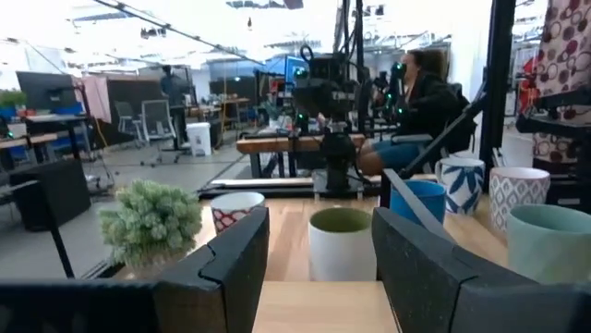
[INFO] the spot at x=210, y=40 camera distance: 495.9 centimetres
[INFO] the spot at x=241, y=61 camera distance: 512.1 centimetres
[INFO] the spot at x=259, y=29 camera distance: 488.7 centimetres
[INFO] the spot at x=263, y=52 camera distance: 505.5 centimetres
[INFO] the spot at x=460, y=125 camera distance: 69.4 centimetres
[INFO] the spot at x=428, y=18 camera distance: 423.1 centimetres
